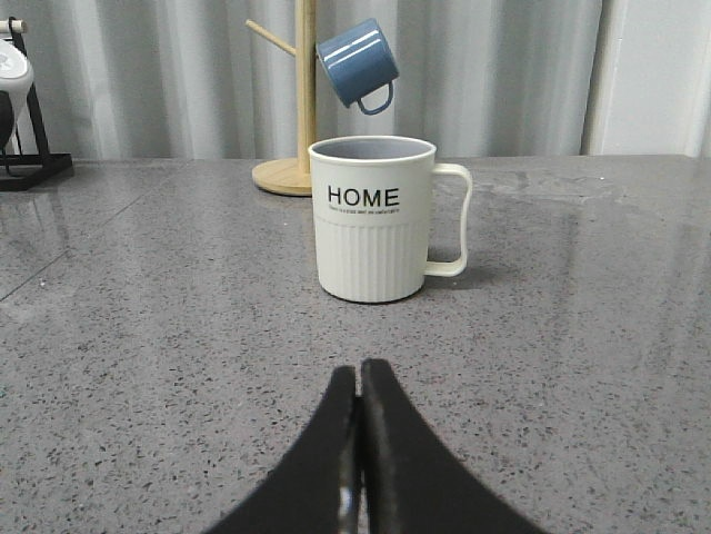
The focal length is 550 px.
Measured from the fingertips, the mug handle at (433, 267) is 28 centimetres away.
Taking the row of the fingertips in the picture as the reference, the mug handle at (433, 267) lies above it.
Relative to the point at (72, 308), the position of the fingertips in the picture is lower.
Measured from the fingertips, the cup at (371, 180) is 23 centimetres away.
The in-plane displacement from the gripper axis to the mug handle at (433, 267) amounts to 5 centimetres to the right and 7 centimetres down.
